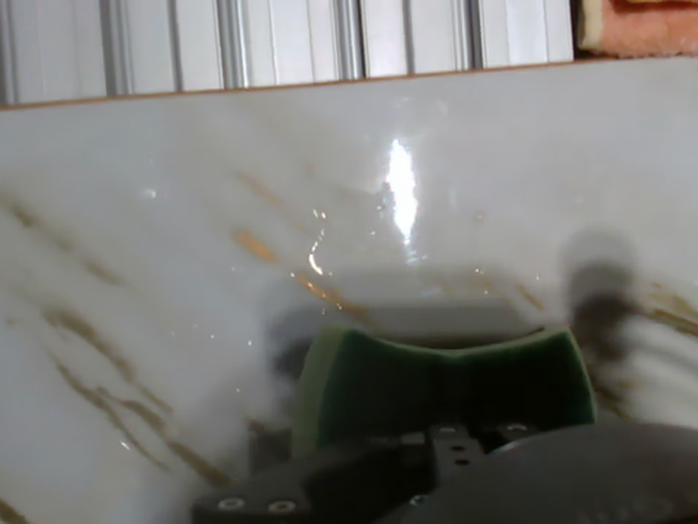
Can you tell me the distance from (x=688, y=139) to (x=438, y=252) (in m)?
0.104

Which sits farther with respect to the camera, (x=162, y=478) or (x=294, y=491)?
(x=162, y=478)

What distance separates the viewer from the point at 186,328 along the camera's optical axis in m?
0.256

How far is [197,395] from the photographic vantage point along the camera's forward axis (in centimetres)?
25.7

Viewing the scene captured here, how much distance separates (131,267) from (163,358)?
0.038m

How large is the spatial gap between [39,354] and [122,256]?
50mm

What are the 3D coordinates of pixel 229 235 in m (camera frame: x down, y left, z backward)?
(-0.010, 0.047, -0.255)

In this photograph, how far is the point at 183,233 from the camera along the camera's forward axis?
25.5 centimetres

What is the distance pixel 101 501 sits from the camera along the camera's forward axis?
0.257 meters

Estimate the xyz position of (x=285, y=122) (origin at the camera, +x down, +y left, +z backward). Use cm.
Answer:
(-5.4, 2.4, -25.4)

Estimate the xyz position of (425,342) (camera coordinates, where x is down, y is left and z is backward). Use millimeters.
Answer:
(31, -30, -256)

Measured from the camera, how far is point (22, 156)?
0.255 meters

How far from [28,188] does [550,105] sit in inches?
8.01

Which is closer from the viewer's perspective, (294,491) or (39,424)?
(294,491)

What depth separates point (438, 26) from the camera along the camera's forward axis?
254mm

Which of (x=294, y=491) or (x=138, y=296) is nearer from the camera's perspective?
(x=294, y=491)

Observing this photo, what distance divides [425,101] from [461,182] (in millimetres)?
34

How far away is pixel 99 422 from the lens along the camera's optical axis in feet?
0.843

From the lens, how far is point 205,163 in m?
0.255

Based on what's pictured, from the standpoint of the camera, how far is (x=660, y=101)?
0.252m

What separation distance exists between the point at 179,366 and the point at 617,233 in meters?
0.177
